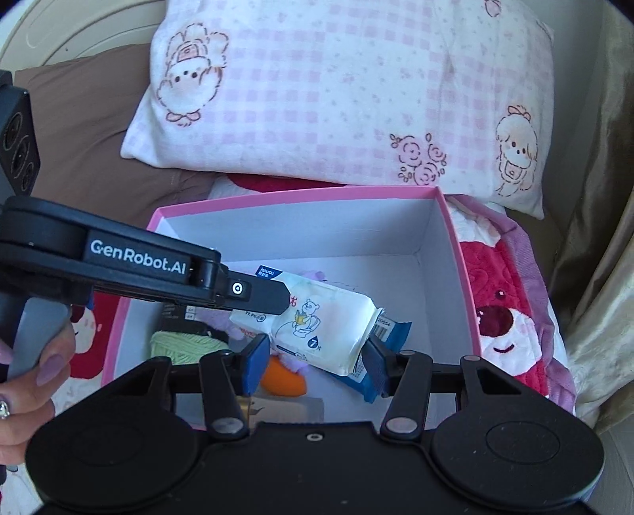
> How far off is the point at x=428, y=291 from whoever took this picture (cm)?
29.0
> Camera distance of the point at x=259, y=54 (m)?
0.287
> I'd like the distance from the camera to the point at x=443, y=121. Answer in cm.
32.1
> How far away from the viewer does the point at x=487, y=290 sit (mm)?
288
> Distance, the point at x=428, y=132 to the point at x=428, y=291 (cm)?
20.7
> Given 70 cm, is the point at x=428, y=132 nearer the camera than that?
Yep
